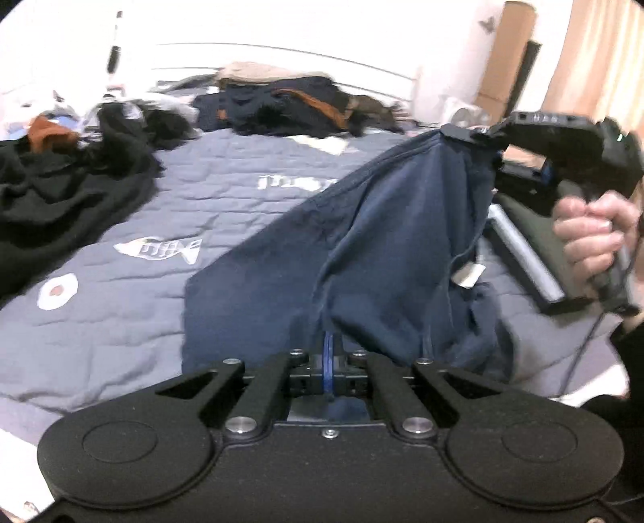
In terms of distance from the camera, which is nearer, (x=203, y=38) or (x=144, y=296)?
(x=144, y=296)

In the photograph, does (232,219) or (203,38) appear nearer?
(232,219)

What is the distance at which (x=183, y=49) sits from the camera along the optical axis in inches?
51.45

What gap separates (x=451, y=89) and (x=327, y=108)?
4.696ft

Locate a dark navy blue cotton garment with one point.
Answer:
[386,241]

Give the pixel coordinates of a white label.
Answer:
[467,276]

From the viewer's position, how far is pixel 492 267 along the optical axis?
1.922 ft

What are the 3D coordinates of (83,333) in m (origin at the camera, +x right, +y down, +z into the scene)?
(-0.288, 0.082, 0.256)

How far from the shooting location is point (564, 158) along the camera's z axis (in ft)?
0.539

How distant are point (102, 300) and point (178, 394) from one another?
12.95 inches

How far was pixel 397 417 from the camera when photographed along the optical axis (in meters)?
0.062

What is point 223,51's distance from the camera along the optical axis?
138.2 cm

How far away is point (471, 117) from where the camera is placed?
1.715 metres

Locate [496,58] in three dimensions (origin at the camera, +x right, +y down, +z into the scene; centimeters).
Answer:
(118.1, -144.6, 149.5)

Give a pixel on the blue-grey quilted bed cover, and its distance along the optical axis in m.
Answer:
(122, 228), 0.402 m

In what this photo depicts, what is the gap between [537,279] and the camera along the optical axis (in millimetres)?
486

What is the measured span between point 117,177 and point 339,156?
0.635 m

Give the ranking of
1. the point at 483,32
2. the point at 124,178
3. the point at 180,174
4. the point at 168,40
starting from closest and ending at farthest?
1. the point at 124,178
2. the point at 180,174
3. the point at 168,40
4. the point at 483,32

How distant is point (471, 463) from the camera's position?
4.4 centimetres

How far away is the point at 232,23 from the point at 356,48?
794 mm
